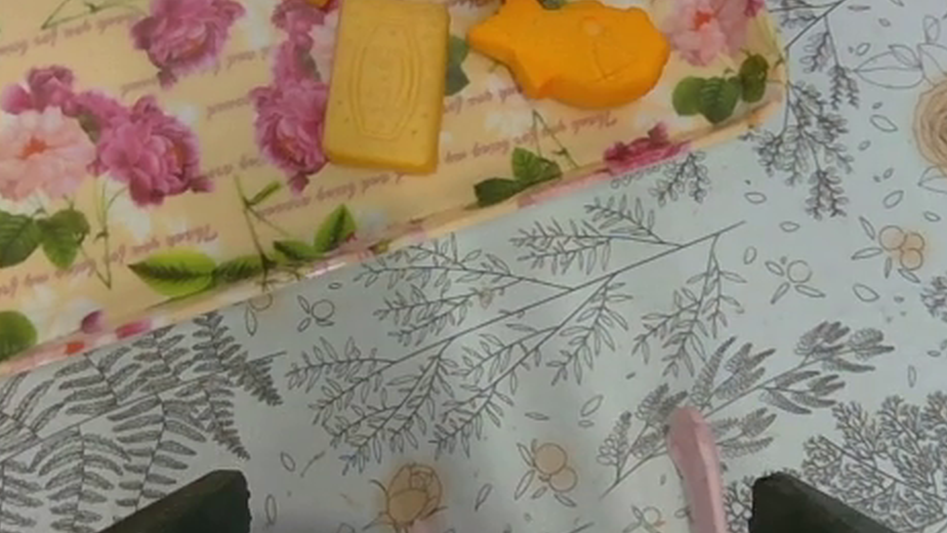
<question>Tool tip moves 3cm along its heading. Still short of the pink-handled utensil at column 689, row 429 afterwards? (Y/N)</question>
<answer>Y</answer>
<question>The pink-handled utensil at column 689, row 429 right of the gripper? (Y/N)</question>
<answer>Y</answer>
